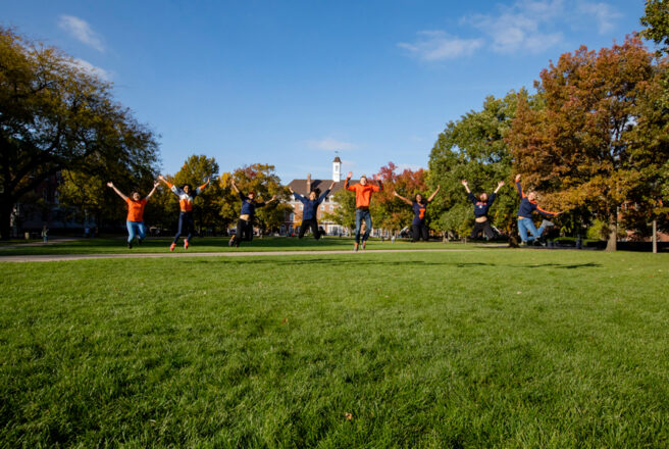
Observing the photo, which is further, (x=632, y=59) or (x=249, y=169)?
(x=249, y=169)

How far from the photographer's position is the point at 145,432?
262 centimetres

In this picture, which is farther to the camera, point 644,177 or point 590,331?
point 644,177

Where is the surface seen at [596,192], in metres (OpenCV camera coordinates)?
(17.68, -2.17, 23.70)

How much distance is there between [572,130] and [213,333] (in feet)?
93.1

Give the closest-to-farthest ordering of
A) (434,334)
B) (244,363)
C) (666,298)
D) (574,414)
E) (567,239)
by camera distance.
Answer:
1. (574,414)
2. (244,363)
3. (434,334)
4. (666,298)
5. (567,239)

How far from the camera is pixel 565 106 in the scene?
24844 mm

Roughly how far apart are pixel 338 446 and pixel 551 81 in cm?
3282

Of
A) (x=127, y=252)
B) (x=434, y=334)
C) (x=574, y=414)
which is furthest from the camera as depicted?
(x=127, y=252)

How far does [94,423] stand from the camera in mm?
2746

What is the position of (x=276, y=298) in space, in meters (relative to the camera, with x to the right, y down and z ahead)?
(-1.19, 1.53, 7.27)

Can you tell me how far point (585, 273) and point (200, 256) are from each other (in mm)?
16632

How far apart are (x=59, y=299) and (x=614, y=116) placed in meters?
32.5

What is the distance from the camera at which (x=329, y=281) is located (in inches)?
383

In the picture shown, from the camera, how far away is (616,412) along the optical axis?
10.0 feet

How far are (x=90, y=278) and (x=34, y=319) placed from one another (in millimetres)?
4475

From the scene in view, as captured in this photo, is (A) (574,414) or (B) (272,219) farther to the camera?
(B) (272,219)

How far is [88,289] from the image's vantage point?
768 cm

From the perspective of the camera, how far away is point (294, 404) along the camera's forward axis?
3.05 meters

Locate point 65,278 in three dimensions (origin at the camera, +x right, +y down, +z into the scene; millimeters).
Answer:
(-7028, 1400, 9172)

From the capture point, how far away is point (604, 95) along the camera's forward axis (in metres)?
25.5

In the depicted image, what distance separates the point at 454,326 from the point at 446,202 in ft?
121

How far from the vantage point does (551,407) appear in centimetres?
310
